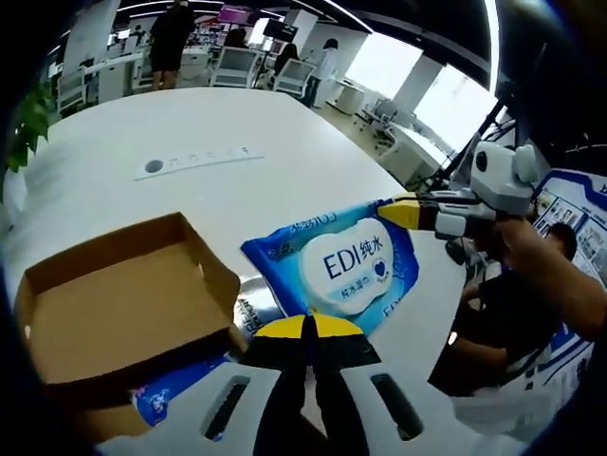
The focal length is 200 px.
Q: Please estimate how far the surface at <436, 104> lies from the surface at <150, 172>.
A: Roughly 5.066 metres in a straight line.
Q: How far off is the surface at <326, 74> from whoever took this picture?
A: Roughly 2.745 metres.
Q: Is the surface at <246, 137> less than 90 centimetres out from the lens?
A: Yep
